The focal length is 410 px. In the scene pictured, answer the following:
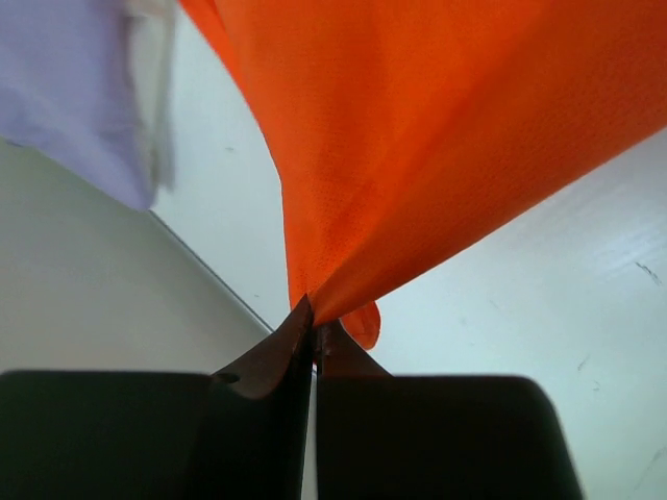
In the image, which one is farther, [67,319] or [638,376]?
[67,319]

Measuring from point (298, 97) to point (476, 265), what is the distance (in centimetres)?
14.9

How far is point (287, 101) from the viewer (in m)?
0.226

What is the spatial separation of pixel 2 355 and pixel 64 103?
23.7cm

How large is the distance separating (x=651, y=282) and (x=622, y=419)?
106mm

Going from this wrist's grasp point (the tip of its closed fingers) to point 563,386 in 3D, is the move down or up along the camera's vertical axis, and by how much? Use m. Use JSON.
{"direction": "down", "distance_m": 0.073}

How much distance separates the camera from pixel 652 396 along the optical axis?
0.240 meters

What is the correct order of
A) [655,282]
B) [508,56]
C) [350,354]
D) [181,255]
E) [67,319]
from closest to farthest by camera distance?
[350,354]
[508,56]
[655,282]
[67,319]
[181,255]

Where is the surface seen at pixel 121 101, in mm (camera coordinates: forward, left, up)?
(294, 154, 111)

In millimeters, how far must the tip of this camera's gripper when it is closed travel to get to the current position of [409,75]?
126

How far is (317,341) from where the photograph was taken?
0.099 metres

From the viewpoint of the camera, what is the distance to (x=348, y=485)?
29 millimetres

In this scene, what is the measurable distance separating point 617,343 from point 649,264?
2.21 inches

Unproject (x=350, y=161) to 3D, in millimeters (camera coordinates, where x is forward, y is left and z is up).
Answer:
(216, -9, 49)

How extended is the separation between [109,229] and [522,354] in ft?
1.482

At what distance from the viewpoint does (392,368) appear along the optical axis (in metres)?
0.360

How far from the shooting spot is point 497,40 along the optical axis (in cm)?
18.1

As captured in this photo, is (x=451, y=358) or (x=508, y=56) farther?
(x=451, y=358)

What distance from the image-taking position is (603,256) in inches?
8.47

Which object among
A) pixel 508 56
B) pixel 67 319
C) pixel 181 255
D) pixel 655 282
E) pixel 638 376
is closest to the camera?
pixel 508 56

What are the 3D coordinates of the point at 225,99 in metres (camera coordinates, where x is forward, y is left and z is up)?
(0.307, 0.081, 0.116)

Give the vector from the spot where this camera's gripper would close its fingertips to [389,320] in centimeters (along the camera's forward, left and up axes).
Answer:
(18.1, -5.1, -3.7)

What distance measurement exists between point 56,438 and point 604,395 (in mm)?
307

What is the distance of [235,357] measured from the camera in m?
0.460

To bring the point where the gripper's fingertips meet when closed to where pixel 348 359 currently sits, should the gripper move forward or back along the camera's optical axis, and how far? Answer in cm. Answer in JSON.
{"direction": "back", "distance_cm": 6.4}

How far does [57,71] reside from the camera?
0.292 m

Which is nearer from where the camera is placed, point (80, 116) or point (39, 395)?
point (39, 395)
